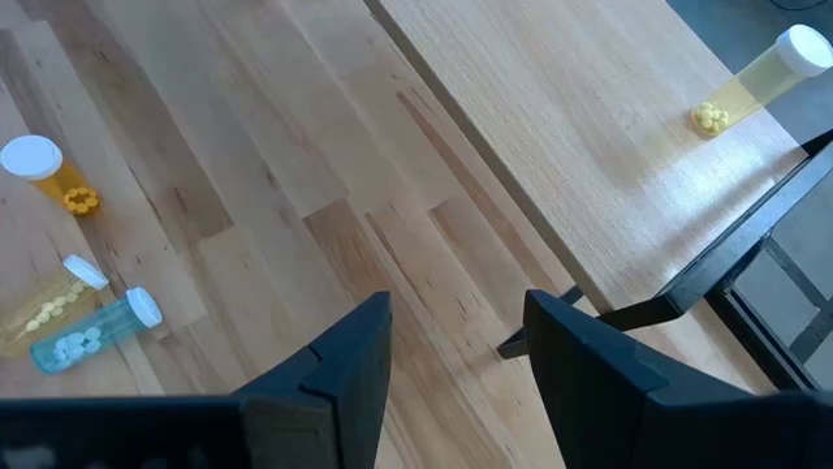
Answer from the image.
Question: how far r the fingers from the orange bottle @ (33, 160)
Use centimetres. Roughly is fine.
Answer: 27 centimetres.

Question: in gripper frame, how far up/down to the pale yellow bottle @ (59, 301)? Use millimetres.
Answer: 79 millimetres down.

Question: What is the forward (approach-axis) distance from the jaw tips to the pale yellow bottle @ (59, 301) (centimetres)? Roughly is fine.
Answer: 14 centimetres.

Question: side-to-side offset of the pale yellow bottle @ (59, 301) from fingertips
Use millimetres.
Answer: 248 millimetres to the left.

